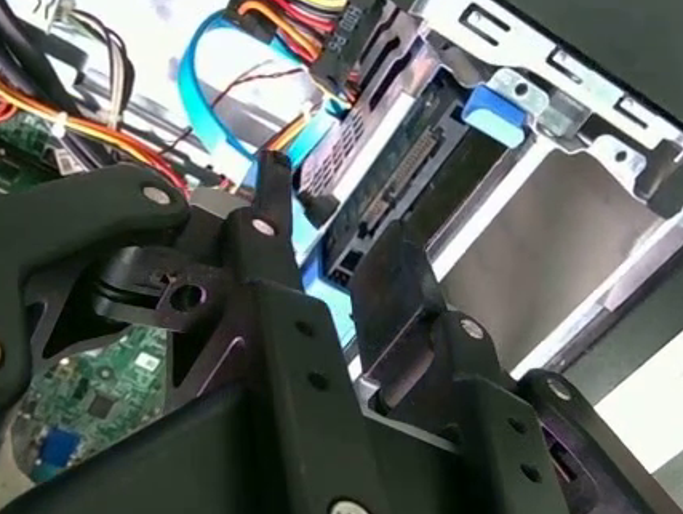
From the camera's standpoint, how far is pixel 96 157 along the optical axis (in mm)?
257

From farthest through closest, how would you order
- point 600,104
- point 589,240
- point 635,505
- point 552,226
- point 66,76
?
point 66,76
point 552,226
point 589,240
point 600,104
point 635,505

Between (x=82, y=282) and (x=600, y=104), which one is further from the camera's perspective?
(x=600, y=104)

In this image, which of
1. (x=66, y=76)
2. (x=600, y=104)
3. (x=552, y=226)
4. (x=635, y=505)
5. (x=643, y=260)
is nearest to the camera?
(x=635, y=505)

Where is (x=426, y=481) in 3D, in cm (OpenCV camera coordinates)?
(1.1, 3.0, 8.6)

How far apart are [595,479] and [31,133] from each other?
1.017 ft

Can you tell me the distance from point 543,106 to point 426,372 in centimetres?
8.9

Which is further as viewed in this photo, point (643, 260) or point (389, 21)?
point (389, 21)

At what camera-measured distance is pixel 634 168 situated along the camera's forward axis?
0.601 ft

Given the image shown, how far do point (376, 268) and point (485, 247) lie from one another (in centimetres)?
17.5

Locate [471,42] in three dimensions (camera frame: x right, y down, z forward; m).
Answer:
(0.030, -0.051, 0.153)

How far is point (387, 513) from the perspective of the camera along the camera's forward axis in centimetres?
6.8

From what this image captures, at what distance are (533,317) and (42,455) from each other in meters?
0.349

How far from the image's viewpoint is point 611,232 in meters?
0.225

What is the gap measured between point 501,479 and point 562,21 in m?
0.108

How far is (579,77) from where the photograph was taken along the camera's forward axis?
15.8 cm

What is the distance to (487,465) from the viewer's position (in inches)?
3.38

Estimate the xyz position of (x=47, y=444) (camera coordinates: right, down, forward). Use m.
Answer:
(-0.207, 0.132, 0.426)

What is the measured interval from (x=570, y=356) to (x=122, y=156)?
20.0 centimetres

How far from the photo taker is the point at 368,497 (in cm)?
6.9

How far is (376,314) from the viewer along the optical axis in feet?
0.459

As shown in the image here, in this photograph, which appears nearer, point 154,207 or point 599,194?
point 154,207

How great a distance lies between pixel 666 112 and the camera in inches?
6.50
